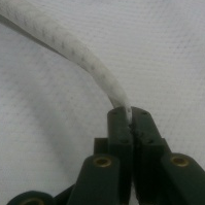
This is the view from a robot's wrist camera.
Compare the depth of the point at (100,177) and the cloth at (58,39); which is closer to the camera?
point at (100,177)

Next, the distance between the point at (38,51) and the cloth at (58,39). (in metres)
0.059

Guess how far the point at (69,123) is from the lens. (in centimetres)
16.3

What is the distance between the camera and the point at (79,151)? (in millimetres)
157

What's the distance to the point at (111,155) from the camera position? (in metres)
0.075

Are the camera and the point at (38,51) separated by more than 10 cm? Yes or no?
yes

